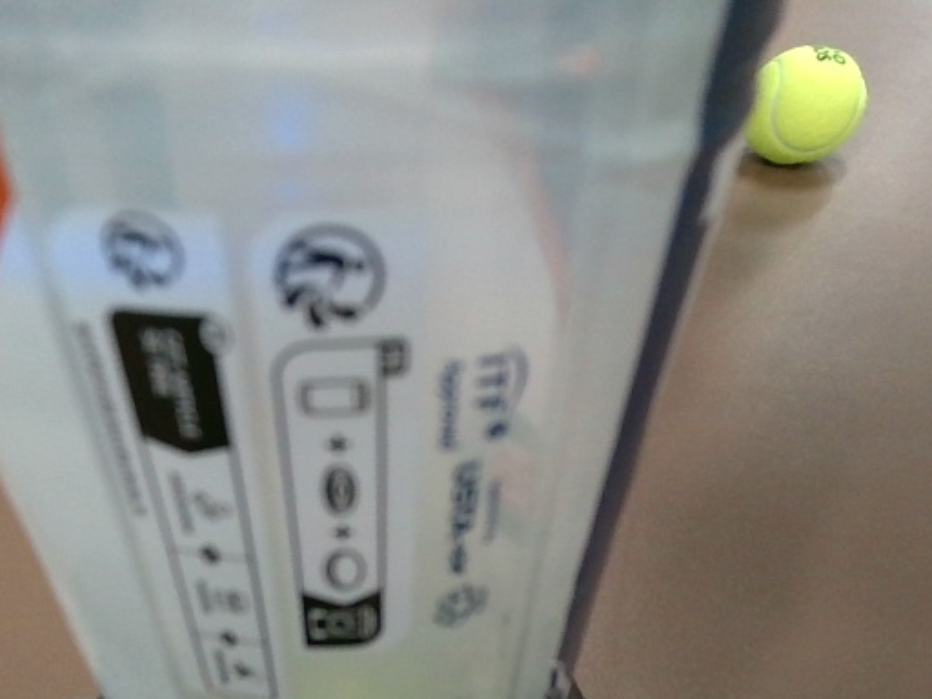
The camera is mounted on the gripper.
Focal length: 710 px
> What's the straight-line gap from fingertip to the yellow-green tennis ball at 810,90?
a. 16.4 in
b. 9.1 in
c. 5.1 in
a. 16.4 in
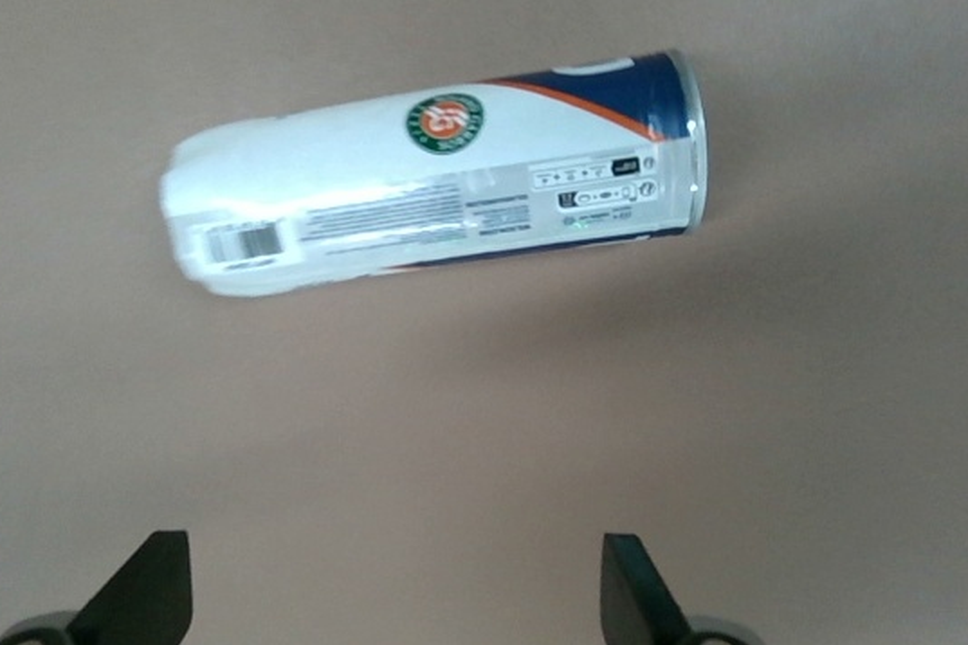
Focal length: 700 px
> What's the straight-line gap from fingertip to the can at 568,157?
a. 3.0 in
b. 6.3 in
b. 6.3 in
